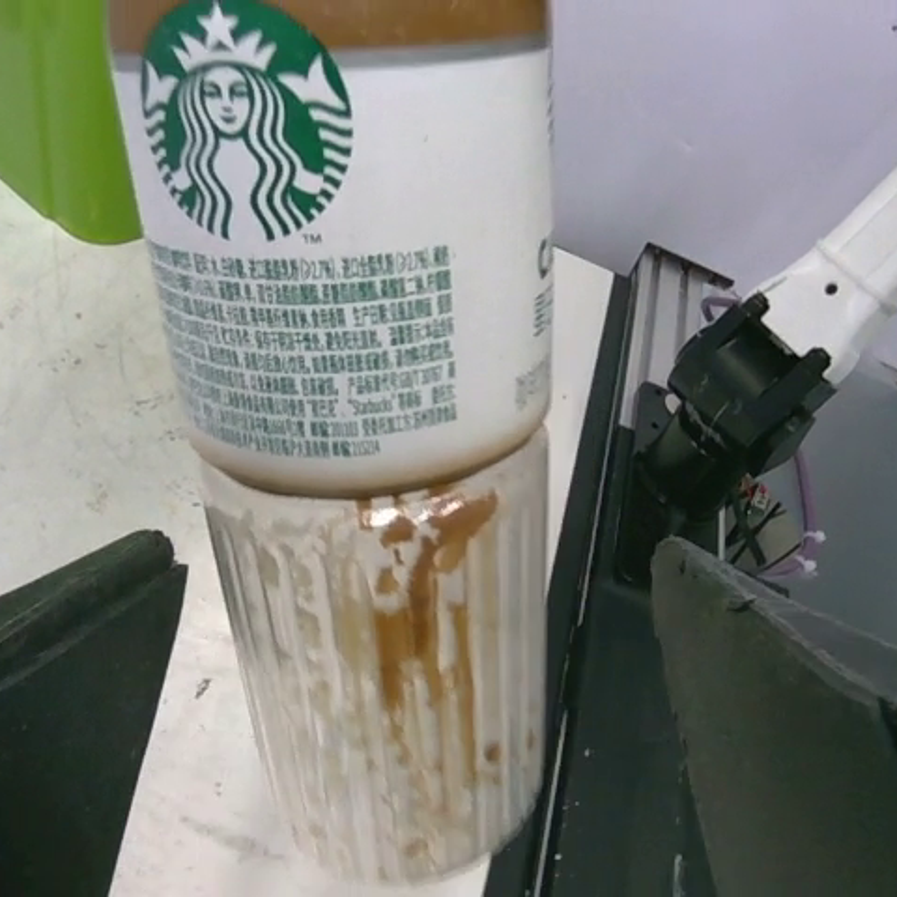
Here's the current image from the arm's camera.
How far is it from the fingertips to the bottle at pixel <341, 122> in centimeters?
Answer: 8.6 centimetres.
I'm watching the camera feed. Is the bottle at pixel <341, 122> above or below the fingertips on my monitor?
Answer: Above.
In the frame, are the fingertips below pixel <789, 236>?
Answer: Yes.
